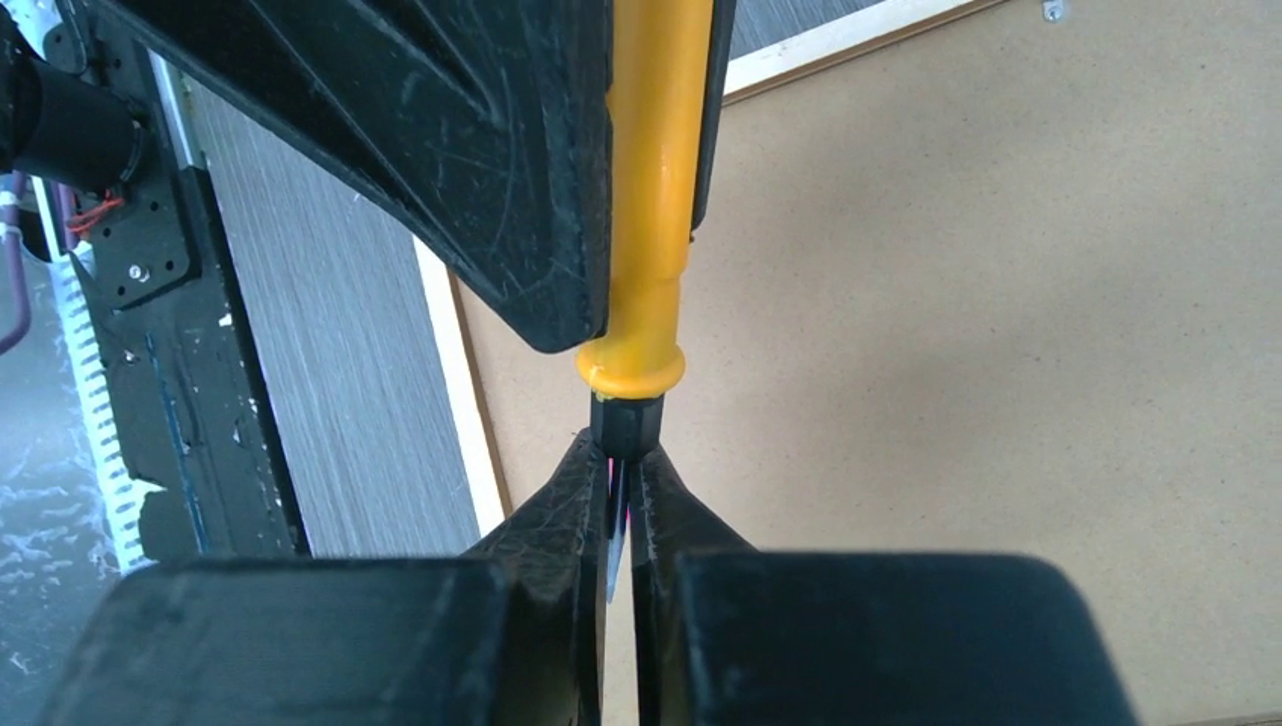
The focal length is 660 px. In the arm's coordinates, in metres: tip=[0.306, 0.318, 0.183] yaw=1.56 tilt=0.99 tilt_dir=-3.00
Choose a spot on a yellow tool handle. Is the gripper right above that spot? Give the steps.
Yellow tool handle: at (629, 362)
Spot straight below the gripper: (701, 443)
Error right in the image: about 0.012 m (as if seen from straight overhead; perspective puts the point's pixel left of the landing spot)
Error up in the image: about 0.015 m
Image right, in the arm's axes = (cos(yaw), sin(yaw)) = (cos(1.56), sin(1.56)) = (0.011, 1.000)
Image up, in the arm's axes = (-sin(yaw), cos(yaw)) = (-1.000, 0.011)
Move = error right * image right + error up * image up = 0.012 * (0.011, 1.000) + 0.015 * (-1.000, 0.011) = (-0.015, 0.012) m
New position = tip + move = (0.306, 0.318) + (-0.015, 0.012) = (0.291, 0.330) m
Distance to move = sqrt((-0.015)^2 + 0.012^2) = 0.019 m
Lined up (within 0.02 m)? 0.019 < 0.02, so yes
